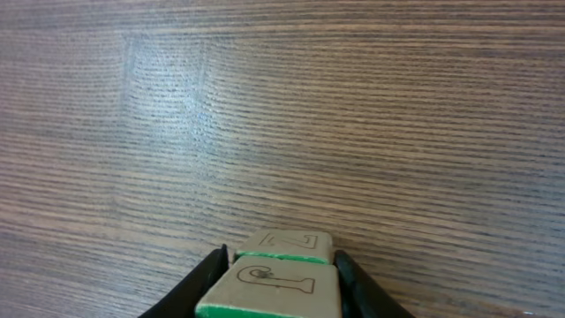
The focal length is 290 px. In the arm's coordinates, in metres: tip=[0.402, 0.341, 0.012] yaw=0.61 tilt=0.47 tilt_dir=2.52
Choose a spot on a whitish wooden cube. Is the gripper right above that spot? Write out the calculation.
Whitish wooden cube: pixel (269, 287)
Where the gripper would land: (279, 263)
Error right in the image ≈ 0.002 m
Error up in the image ≈ 0.002 m
Image right, in the arm's axes = (cos(yaw), sin(yaw)) = (cos(0.61), sin(0.61)) = (0.820, 0.573)
Image up, in the arm's axes = (-sin(yaw), cos(yaw)) = (-0.573, 0.820)
Move = error right × image right + error up × image up = 0.002 × (0.820, 0.573) + 0.002 × (-0.573, 0.820) = (0.000, 0.003) m
Goal = tip + move = (0.402, 0.341) + (0.000, 0.003) = (0.402, 0.344) m
Distance to move = √(0.000² + 0.003²) = 0.003 m
Lined up (within 0.02 m)? 0.003 < 0.02, so yes
